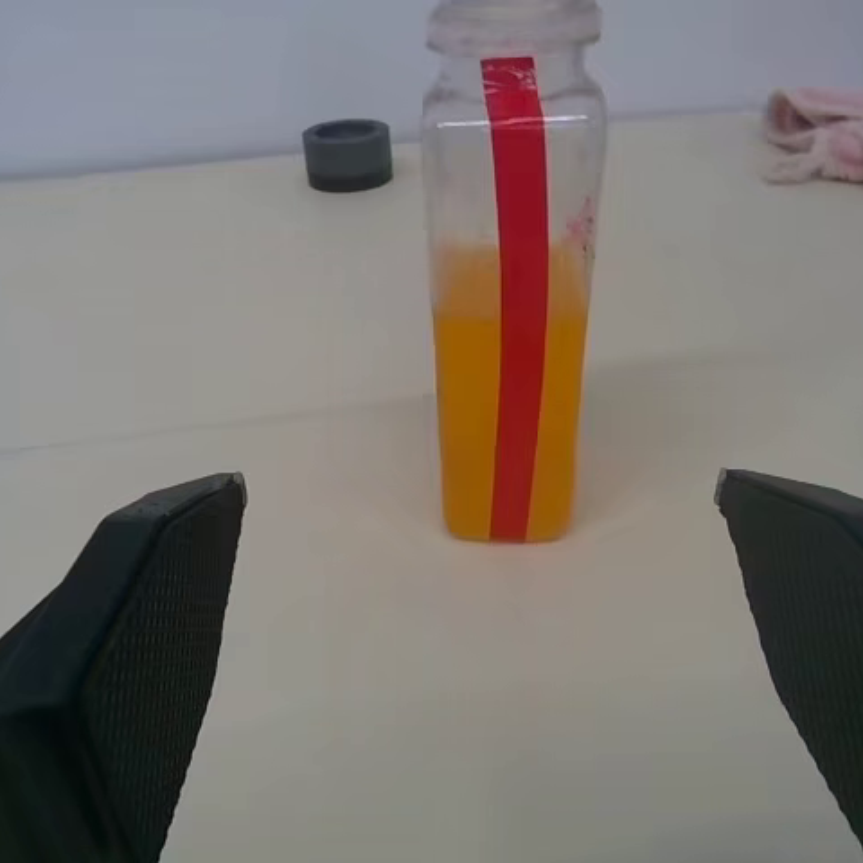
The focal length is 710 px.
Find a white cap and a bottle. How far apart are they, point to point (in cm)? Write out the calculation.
White cap: pixel (468, 27), depth ~ 15.6 cm
Bottle: pixel (516, 108), depth ~ 15.4 cm
Difference across the image ~ 2.2 cm
Depth difference = 15.6 - 15.4 = 0.2 cm
Total distance = sqrt(difference across the image**2 + depth difference**2) = sqrt(2.2**2 + 0.2**2) = 2.2 cm
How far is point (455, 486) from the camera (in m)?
0.210
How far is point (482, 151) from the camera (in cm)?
15.7
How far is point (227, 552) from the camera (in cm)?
9.4
